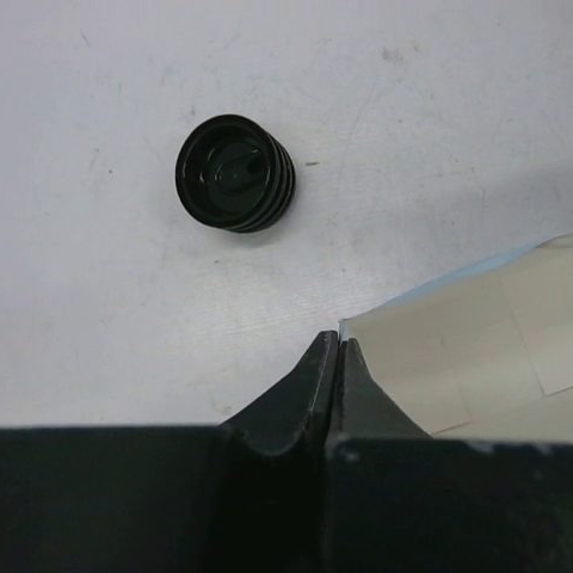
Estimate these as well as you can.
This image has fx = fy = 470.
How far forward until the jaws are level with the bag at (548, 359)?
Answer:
About 12.6 centimetres
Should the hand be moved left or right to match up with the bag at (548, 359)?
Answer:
Right
